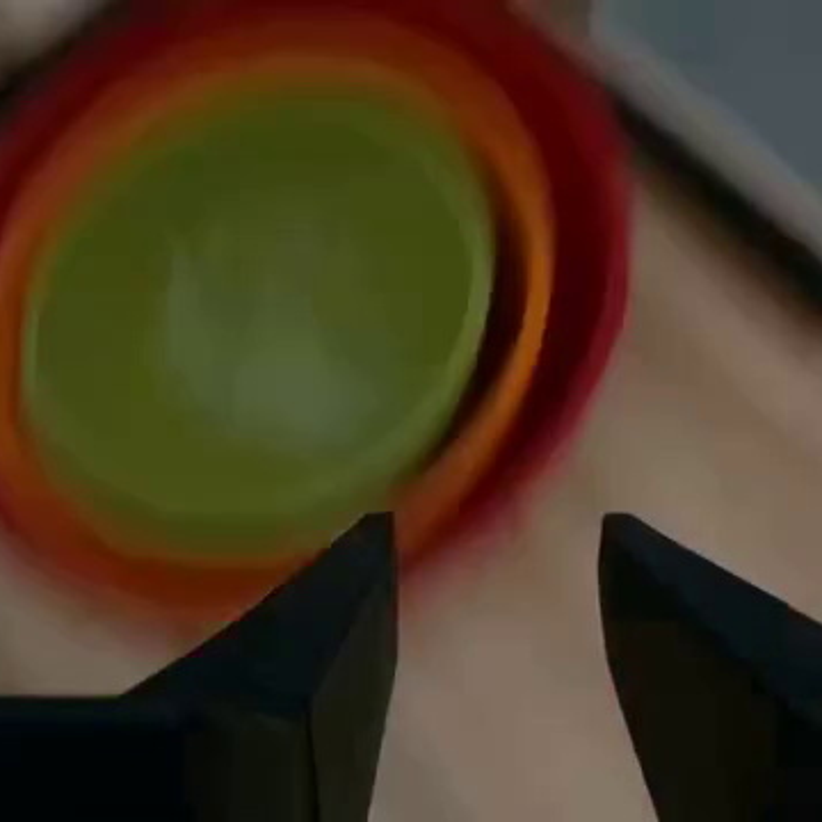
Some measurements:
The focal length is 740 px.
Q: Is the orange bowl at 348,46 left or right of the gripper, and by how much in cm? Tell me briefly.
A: Around 4.3 centimetres left.
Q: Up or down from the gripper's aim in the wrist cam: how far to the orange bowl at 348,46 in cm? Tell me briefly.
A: About 9.0 centimetres up.
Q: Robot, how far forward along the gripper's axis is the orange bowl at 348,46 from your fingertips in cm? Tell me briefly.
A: 23.8 centimetres from the fingertips.
